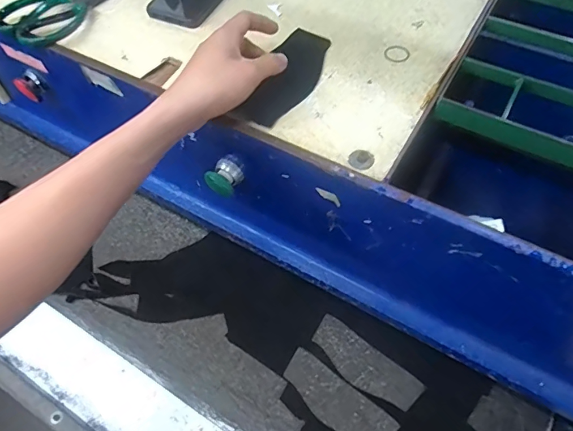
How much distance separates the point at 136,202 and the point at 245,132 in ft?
1.265

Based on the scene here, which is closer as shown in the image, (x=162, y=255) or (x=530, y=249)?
(x=530, y=249)

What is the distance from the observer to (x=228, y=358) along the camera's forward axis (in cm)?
60.5

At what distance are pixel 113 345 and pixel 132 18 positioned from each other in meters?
0.446

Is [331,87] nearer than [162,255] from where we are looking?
Yes

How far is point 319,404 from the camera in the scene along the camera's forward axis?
567 millimetres

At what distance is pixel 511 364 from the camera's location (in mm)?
481

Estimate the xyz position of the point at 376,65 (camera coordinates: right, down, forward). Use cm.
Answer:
(10.2, -17.0, 48.2)

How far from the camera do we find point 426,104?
17.55 inches

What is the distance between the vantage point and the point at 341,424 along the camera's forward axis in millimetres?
555

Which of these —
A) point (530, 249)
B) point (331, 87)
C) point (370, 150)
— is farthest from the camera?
point (331, 87)

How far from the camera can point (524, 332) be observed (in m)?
0.463

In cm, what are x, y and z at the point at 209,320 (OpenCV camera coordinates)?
(-11.4, 15.6, 63.3)

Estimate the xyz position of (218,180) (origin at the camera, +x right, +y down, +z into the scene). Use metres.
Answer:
(-0.077, -0.039, 0.482)

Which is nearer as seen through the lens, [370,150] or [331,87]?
[370,150]

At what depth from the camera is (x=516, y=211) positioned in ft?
1.754

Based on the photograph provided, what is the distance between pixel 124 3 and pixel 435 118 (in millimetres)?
424

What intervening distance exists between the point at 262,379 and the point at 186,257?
0.732ft

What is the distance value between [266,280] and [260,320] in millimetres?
61

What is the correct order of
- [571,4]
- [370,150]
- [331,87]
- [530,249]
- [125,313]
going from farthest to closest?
[125,313]
[571,4]
[331,87]
[370,150]
[530,249]

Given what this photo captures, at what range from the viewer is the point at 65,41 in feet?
1.663

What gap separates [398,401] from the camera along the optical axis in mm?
566

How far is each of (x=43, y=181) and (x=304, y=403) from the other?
0.419 metres
